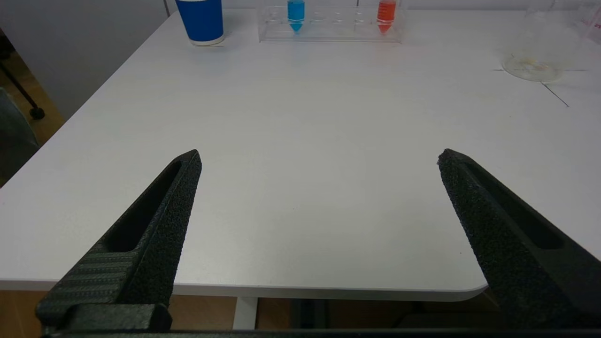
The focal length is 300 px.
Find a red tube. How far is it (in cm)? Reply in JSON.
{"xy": [386, 14], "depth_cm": 50.5}
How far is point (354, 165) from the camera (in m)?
0.299
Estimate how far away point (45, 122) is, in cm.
167.2
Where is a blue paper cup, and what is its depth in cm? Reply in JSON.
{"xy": [202, 21], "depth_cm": 47.8}
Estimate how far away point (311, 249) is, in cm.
23.5
